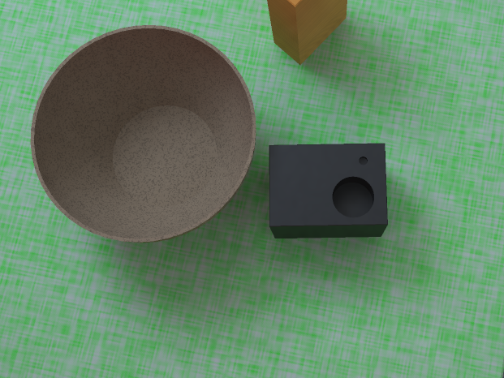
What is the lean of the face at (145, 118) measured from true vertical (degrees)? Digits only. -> 90
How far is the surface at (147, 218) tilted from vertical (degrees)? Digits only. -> 37
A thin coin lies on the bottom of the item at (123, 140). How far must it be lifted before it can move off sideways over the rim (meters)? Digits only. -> 0.071
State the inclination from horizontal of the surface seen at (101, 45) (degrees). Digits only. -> 83
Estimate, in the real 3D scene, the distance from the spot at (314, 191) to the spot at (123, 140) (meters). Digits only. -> 0.172
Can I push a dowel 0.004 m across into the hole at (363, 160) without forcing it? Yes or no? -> Yes
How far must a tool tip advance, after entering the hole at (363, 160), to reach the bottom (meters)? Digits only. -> 0.003
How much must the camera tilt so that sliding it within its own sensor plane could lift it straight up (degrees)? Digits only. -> 77
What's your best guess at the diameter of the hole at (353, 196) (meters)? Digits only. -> 0.030
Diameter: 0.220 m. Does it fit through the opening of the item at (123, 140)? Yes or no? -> No
